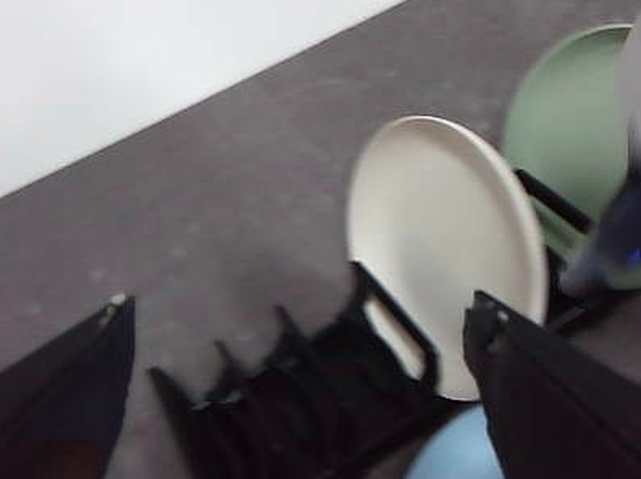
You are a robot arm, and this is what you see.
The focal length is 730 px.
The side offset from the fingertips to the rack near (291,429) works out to eight millimetres to the left.
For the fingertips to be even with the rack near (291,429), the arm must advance three hundred twenty-six millimetres.
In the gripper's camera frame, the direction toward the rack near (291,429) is down.
